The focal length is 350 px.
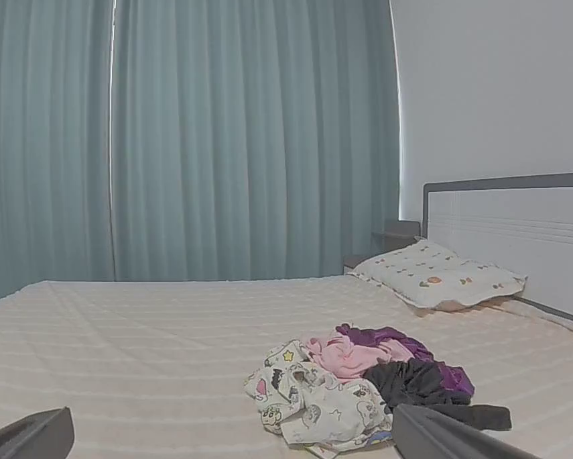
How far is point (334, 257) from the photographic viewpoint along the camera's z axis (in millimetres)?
2092

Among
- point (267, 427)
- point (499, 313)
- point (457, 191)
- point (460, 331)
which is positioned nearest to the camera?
point (267, 427)

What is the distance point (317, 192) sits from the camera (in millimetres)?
2029

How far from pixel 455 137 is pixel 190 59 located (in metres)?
1.45

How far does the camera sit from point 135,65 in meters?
1.76

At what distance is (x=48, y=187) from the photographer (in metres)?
1.71

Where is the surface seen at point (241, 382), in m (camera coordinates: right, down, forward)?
(-0.085, 0.310, 0.663)

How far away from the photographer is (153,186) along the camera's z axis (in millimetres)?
1837

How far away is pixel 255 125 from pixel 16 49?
5.133ft

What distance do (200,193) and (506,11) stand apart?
167.7 centimetres

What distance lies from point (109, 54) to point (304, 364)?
6.455 ft

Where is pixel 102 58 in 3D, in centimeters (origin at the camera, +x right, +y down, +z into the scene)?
(-102.7, -100.7, 170.9)

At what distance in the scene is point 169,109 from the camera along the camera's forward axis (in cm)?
182.1

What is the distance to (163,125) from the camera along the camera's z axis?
1822mm

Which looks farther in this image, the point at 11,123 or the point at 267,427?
the point at 11,123

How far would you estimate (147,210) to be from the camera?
1839 mm

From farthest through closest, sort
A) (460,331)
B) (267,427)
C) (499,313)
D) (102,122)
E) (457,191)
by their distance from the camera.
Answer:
(102,122)
(457,191)
(499,313)
(460,331)
(267,427)

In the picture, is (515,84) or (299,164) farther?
(299,164)

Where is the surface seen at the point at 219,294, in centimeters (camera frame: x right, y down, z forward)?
(-26.8, 26.5, 137.7)

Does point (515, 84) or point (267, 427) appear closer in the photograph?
point (267, 427)

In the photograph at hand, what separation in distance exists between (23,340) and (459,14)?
210.0cm

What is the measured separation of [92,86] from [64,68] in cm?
22.5

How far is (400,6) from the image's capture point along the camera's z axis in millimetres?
1895
